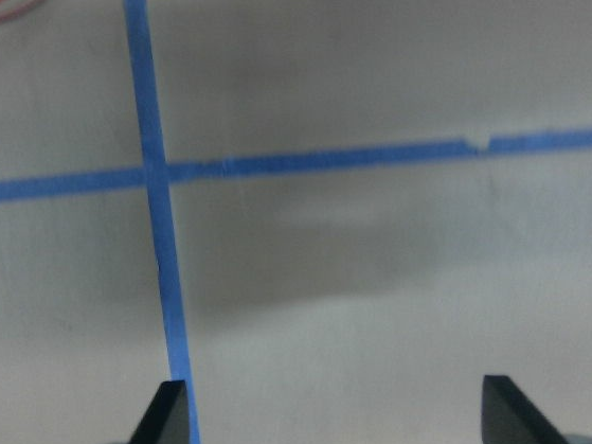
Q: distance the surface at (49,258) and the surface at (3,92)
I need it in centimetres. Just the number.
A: 7.6
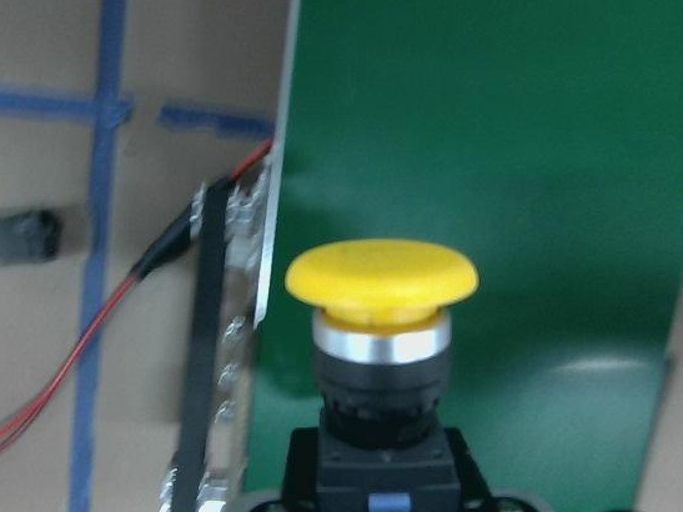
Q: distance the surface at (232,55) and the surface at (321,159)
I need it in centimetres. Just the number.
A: 8.9
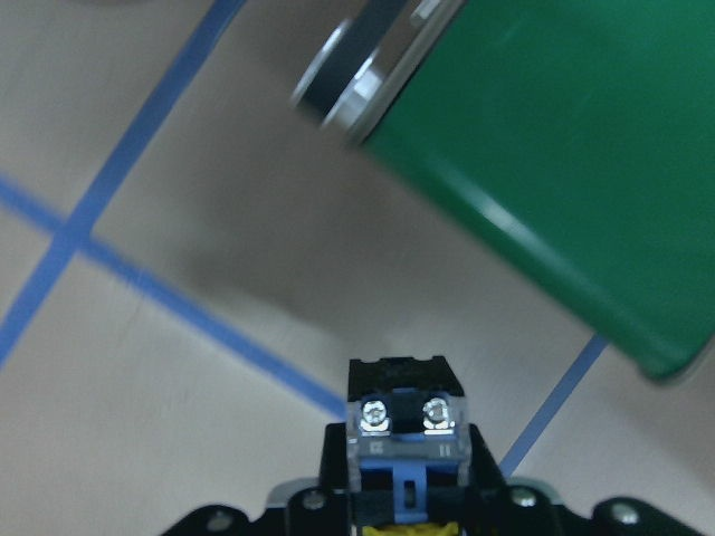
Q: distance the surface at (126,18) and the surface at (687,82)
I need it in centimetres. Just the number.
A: 21.4
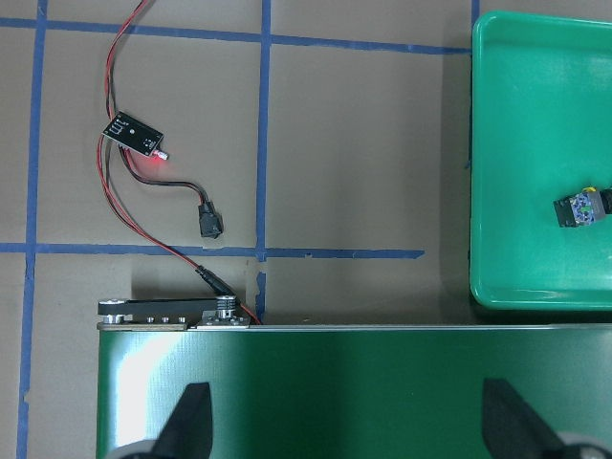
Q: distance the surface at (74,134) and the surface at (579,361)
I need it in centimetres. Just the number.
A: 57.2
